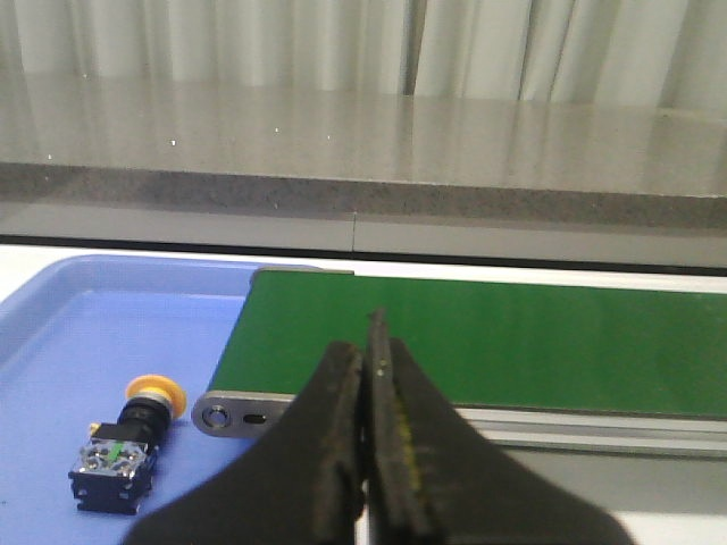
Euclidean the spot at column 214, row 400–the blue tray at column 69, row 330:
22.8 centimeters
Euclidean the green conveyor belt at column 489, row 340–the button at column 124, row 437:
22.5 centimeters
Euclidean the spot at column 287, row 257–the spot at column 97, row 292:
19.5 centimeters
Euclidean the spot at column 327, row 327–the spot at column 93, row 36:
97.6 centimeters
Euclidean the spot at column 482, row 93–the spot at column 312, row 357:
92.8 centimeters
